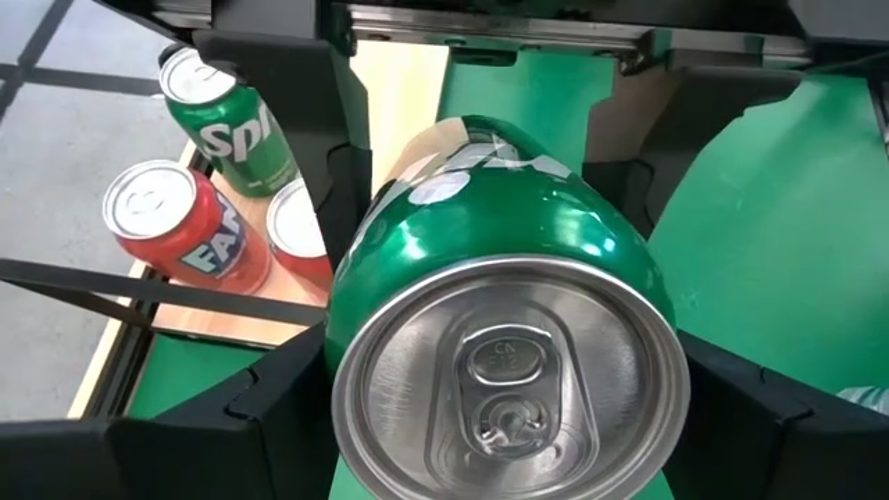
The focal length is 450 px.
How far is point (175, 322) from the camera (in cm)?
36.6
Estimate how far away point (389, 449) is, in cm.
7.9
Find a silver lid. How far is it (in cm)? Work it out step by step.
Pixel: (153, 192)
Endpoints: (115, 233), (181, 167)
Apparent size = sqrt((181 - 115)^2 + (233 - 167)^2) = 93 px
Actual size ≈ 5.4 cm
Distance = focal length * actual size / apparent size = 450 * 5.4 / 93 = 26.1 cm
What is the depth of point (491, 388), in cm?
7.7
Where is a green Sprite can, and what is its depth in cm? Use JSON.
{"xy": [224, 117], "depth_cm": 31.0}
